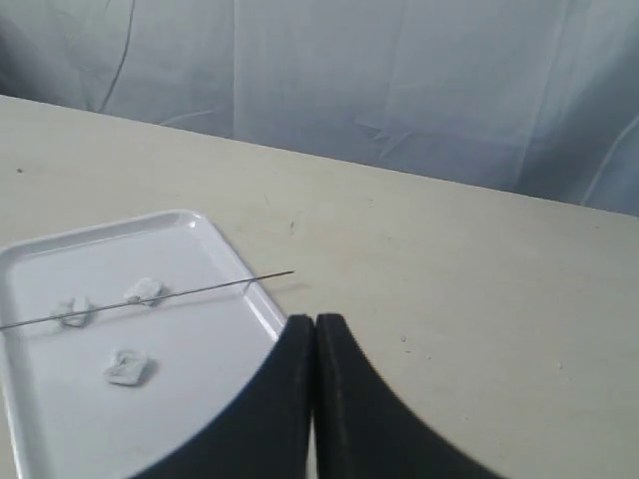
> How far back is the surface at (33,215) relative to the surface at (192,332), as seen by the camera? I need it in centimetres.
~10.4 cm
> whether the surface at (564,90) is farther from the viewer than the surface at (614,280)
yep
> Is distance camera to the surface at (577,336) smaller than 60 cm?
yep
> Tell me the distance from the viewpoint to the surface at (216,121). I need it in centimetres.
~84.7 cm
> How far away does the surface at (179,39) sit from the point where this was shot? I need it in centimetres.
~78.0 cm
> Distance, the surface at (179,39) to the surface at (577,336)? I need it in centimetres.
~68.3 cm
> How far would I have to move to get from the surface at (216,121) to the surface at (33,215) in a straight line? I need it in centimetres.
~40.5 cm
